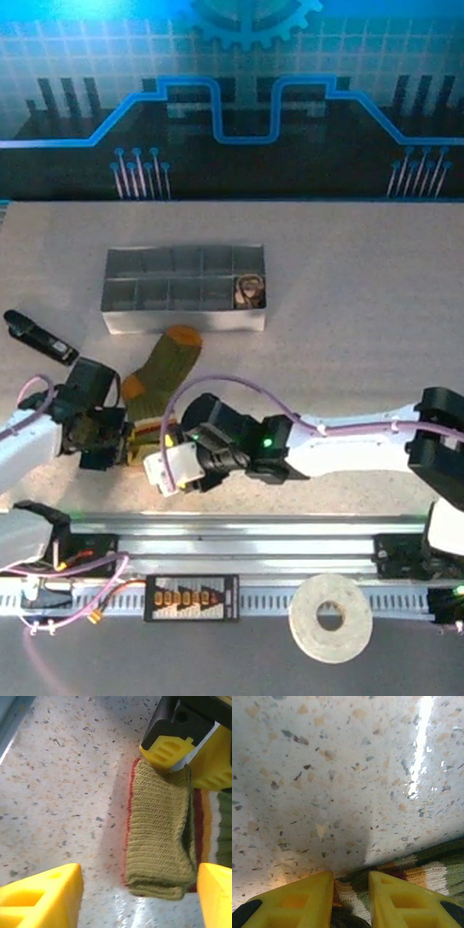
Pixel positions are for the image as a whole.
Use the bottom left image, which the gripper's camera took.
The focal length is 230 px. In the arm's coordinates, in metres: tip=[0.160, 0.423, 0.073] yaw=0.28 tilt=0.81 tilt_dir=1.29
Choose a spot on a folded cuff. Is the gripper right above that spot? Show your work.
Folded cuff: at (162, 835)
Where the gripper would land: (92, 861)
Offset right in the image ≈ 0.033 m
Offset up in the image ≈ 0.016 m
Image right, in the arm's axes = (cos(yaw), sin(yaw)) = (cos(0.28), sin(0.28)) = (0.961, 0.276)
Image up, in the arm's axes = (-sin(yaw), cos(yaw)) = (-0.276, 0.961)
Move = offset right × image right + offset up × image up = 0.033 × (0.961, 0.276) + 0.016 × (-0.276, 0.961) = (0.027, 0.024) m
Goal = tip + move = (0.160, 0.423) + (0.027, 0.024) = (0.187, 0.447) m
Distance to move = √(0.027² + 0.024²) = 0.036 m
Lined up (within 0.02 m)? 0.036 ≥ 0.02, so no
